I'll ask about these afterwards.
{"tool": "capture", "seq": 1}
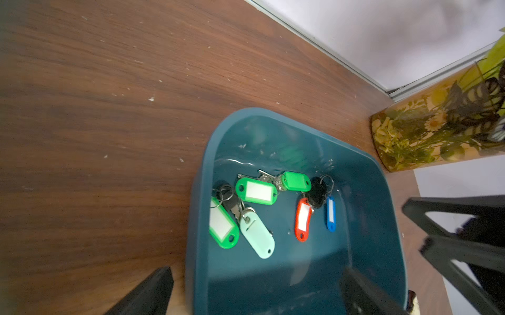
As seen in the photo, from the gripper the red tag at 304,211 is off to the right.
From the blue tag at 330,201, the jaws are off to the left as seen in the photo.
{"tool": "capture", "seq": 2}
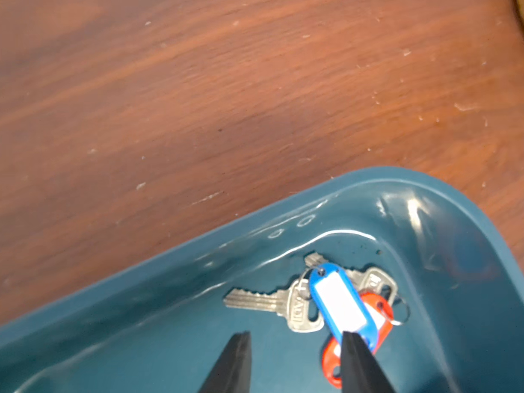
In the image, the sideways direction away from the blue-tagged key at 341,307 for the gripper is left.
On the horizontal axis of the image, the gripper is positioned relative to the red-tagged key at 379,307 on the left.
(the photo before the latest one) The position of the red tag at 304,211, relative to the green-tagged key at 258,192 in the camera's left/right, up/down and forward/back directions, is 5.7 cm right, 2.7 cm down and 3.7 cm forward.
